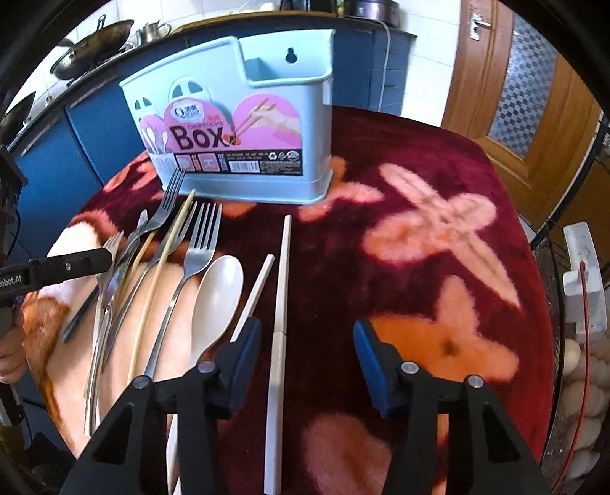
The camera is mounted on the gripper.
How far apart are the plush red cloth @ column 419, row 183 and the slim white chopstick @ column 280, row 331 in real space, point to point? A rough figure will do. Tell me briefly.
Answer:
20 centimetres or so.
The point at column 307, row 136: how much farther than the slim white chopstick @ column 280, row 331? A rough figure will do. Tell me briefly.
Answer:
That's about 3 centimetres.
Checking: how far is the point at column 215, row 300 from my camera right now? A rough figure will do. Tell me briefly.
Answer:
Somewhere near 13 centimetres.
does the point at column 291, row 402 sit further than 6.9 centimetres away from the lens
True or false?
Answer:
true
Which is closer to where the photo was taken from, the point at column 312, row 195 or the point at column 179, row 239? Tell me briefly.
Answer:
The closer one is the point at column 179, row 239.
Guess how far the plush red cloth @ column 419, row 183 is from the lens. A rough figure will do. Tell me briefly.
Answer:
It's roughly 21 centimetres from the lens.
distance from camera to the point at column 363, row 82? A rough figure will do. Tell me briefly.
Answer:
Roughly 86 centimetres from the viewpoint.
